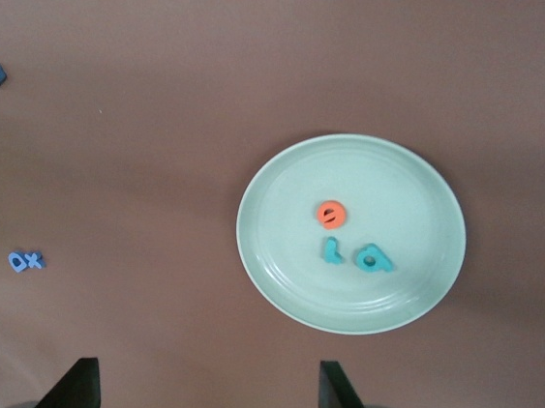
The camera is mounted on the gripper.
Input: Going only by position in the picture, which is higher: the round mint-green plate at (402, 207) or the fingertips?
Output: The round mint-green plate at (402, 207).
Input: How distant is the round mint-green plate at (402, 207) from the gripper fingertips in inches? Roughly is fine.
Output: 9 inches.
